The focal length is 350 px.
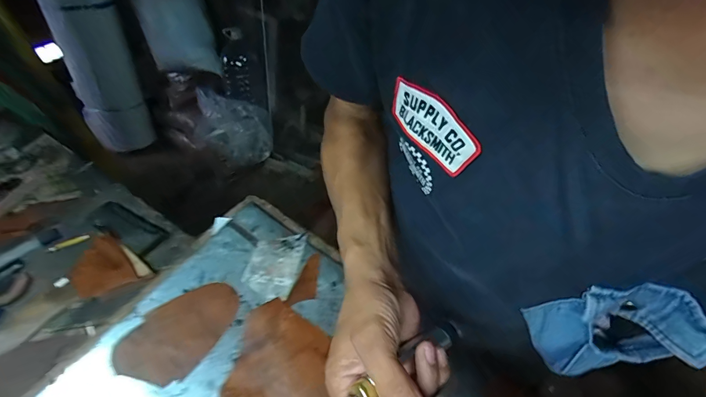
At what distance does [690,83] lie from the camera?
15.0 centimetres

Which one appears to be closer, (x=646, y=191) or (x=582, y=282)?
(x=646, y=191)

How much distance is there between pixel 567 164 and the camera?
19.4 cm

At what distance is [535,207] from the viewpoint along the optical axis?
0.748ft

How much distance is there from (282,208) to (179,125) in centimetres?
70.4

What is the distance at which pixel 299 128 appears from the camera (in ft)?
6.030

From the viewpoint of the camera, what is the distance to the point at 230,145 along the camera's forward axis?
5.553 ft

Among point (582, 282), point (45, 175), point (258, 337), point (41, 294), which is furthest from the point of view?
point (45, 175)

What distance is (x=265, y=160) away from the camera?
175.2 cm

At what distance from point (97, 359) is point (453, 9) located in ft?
1.815

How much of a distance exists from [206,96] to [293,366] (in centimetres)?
151.4

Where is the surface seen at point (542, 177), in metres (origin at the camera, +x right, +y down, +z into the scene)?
(0.114, -0.013, 0.212)

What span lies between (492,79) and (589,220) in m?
0.098

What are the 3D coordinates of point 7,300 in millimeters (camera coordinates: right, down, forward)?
(-513, 151, 519)

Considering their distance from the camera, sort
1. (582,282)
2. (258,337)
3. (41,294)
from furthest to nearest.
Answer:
(41,294)
(258,337)
(582,282)

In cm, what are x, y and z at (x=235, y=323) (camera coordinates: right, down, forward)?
(-15.8, 16.8, 47.2)

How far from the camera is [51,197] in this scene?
0.680 m

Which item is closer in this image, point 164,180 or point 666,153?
point 666,153

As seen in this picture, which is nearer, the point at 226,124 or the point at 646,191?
the point at 646,191

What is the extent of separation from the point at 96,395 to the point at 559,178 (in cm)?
54.2

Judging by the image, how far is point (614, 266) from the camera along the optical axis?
0.207 meters

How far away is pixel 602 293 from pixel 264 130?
1.654 metres

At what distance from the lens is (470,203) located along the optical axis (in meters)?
0.270
